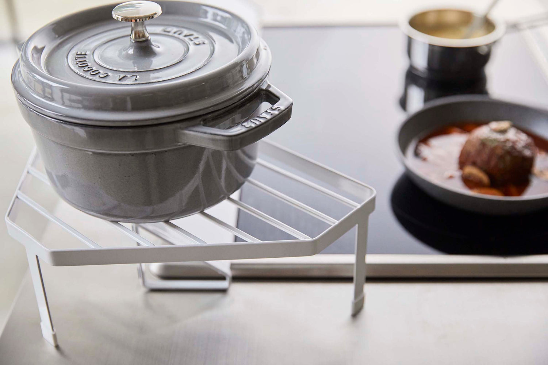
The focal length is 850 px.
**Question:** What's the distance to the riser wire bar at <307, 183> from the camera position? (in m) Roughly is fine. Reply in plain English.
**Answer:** The distance from the camera to the riser wire bar at <307, 183> is 0.76 m.

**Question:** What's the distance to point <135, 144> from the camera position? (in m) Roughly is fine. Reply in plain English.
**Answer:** The distance from the camera to point <135, 144> is 0.63 m.

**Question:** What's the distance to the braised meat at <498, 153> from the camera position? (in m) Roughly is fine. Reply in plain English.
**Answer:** The distance from the camera to the braised meat at <498, 153> is 0.89 m.

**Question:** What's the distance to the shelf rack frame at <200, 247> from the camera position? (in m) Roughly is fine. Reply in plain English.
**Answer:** The distance from the camera to the shelf rack frame at <200, 247> is 0.67 m.

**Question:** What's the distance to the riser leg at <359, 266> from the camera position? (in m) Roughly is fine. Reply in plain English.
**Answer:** The distance from the camera to the riser leg at <359, 266> is 0.76 m.

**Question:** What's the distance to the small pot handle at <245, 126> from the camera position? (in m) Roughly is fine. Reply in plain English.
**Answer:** The distance from the camera to the small pot handle at <245, 126> is 0.63 m.

